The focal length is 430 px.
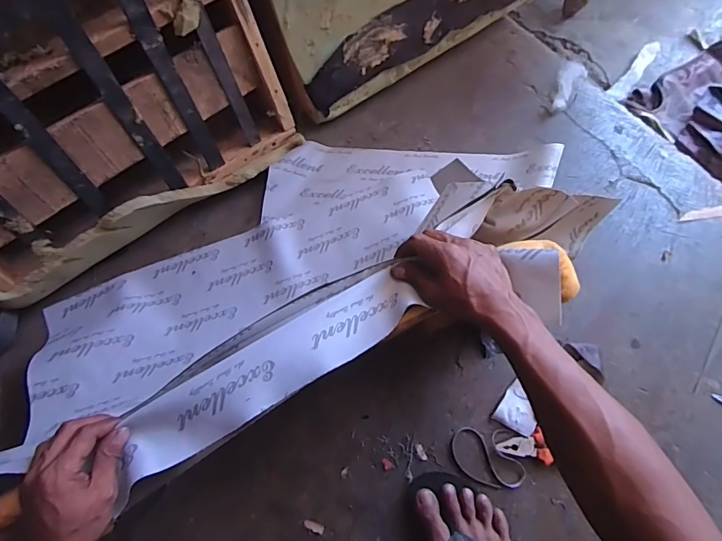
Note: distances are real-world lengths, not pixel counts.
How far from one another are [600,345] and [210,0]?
774 mm

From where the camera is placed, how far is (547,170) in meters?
0.77

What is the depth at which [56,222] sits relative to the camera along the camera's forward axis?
2.018ft

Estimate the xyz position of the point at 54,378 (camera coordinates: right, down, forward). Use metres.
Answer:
(-0.432, 0.153, 0.574)

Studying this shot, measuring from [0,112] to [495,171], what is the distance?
29.16 inches

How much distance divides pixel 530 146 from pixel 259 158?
498 millimetres

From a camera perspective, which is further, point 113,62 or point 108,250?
point 108,250

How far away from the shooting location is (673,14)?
113.6 cm

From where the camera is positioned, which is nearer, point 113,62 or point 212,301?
point 113,62

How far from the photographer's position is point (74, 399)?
573 mm

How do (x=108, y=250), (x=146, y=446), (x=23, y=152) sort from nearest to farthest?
(x=146, y=446), (x=23, y=152), (x=108, y=250)

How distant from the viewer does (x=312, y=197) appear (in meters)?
0.76

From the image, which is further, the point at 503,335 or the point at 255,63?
the point at 255,63

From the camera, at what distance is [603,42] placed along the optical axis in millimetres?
1093

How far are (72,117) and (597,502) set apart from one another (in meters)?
0.73

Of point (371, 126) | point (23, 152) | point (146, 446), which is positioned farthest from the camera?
point (371, 126)

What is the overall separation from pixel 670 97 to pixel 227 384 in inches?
41.89

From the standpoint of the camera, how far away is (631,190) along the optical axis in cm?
79.3

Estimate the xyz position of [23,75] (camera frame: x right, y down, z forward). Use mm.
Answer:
(-420, -242, 504)

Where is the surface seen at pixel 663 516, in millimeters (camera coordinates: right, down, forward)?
(219, 180, 328)

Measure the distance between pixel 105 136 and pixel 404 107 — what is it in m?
0.52

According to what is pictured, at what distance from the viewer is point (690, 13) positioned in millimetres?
1140

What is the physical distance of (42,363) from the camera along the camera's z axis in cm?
57.8
